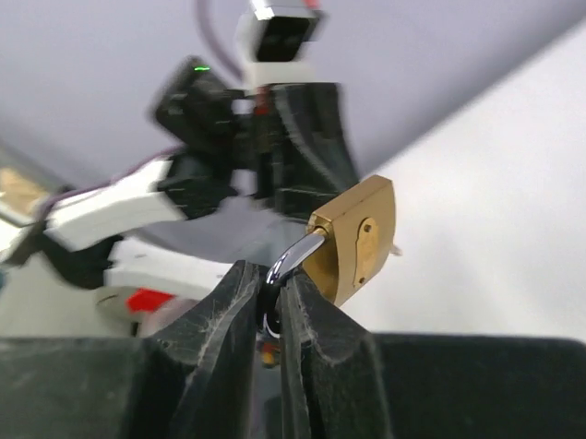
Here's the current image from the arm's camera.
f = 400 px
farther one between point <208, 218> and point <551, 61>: point <208, 218>
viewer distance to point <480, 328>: 48.0 centimetres
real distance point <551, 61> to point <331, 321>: 70.6 centimetres
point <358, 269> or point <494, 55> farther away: point <494, 55>
